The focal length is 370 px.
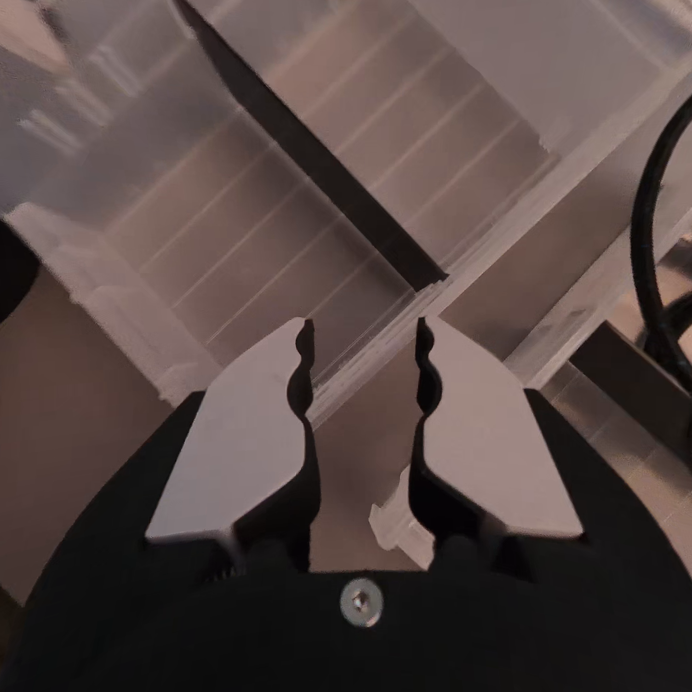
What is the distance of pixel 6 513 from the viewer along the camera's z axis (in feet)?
0.891

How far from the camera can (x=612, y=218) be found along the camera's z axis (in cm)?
23.4

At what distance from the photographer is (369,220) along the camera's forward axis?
0.208m

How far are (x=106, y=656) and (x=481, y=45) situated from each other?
1.100 feet

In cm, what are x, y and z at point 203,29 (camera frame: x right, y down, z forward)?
(-7.0, -15.9, 18.9)

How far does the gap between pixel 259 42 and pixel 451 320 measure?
0.217 meters

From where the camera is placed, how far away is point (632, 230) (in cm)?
12.8

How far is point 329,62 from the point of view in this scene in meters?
0.255

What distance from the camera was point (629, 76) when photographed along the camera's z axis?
7.73 inches

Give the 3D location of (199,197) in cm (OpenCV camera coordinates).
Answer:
(-9.9, -10.3, 26.2)

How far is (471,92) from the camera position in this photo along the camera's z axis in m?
0.245

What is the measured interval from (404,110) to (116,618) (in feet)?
0.945

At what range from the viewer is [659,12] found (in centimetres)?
16.3

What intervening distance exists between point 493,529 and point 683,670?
0.027 metres

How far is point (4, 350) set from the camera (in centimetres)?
27.4

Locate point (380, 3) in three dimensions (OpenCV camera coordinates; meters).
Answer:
(0.025, -0.236, 0.252)

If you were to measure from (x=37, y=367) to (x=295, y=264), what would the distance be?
0.193m

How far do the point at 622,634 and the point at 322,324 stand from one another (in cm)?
21.8
